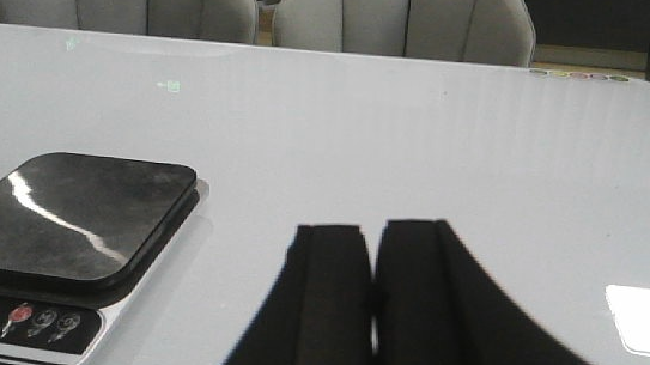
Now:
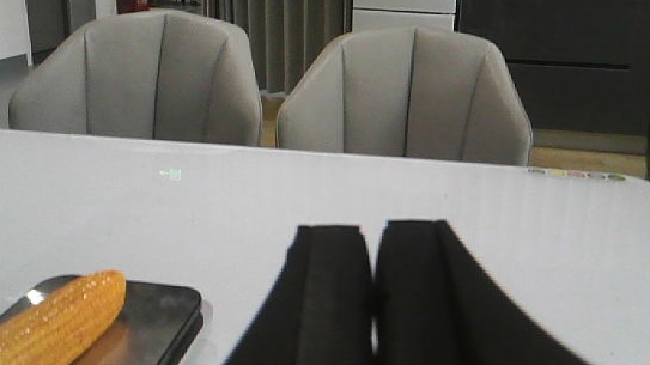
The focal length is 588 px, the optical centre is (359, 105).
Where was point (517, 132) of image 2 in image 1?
[520, 35]
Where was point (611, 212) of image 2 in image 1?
[611, 110]
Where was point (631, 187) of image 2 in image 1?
[632, 88]
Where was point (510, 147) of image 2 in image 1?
[512, 50]
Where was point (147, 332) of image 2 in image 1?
[141, 204]
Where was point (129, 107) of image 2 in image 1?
[121, 5]
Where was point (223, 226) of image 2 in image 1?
[218, 116]
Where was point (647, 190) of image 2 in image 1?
[647, 92]
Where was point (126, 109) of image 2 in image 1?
[117, 7]
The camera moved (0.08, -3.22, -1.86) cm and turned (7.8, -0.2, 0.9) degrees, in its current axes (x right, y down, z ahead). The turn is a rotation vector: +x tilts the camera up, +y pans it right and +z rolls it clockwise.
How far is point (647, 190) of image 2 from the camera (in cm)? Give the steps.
Match in image 1: (647, 92)
Lens distortion: small
With the camera's turn undone = (647, 92) rotated by (-7.8, 0.2, -0.9) degrees = (652, 168)
Disparity in y = 168 - 190 = -22 px
Pixels from centre = 168 - 105 = 63 px
Depth = (focal length · move down - pixels from centre · move ahead) / disparity = (588 · (-3.22) - 63 · (-1.86)) / (-22) = (-1893.36 - (-117.18)) / (-22) = -1776.18 / (-22) = 80.7 cm
